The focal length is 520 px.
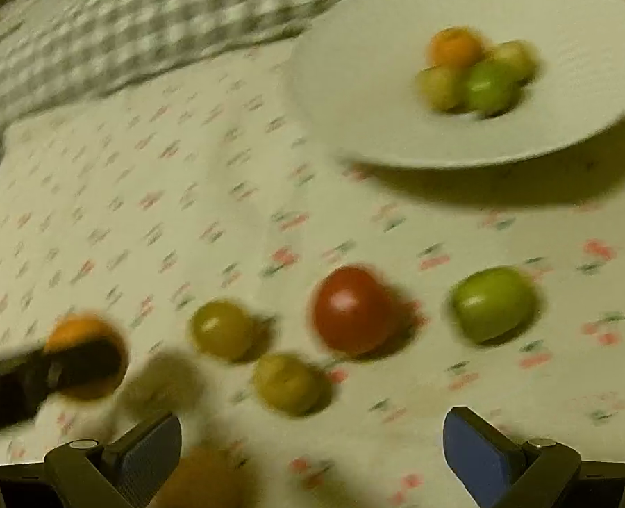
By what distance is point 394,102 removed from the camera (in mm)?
295

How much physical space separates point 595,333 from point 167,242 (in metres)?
0.240

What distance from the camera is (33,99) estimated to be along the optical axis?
499 mm

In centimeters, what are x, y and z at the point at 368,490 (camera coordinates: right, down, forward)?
(2.1, 9.0, 18.3)

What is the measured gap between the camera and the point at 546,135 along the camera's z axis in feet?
0.704

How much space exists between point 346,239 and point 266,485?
125 mm

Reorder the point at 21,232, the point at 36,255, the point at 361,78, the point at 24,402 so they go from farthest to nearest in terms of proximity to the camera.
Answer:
the point at 21,232 > the point at 36,255 > the point at 361,78 > the point at 24,402

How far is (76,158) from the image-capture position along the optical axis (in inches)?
16.86

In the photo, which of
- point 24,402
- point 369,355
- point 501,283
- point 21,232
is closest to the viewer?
point 24,402

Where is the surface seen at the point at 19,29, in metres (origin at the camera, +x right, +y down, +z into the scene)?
(-0.484, -0.382, 0.706)

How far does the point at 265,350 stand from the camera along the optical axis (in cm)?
23.9

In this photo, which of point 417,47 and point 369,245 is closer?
point 369,245

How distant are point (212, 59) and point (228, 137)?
0.397ft

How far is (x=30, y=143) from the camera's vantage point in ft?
1.598

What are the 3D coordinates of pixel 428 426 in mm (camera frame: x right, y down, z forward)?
(45, 66, 189)

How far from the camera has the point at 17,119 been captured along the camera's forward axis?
51.7 centimetres

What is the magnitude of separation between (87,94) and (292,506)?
1.467 ft

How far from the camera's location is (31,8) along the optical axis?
771 mm

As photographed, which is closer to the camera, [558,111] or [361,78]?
[558,111]

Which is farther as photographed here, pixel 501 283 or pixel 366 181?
pixel 366 181

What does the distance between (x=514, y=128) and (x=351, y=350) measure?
138 mm

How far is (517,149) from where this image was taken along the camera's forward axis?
0.209 meters
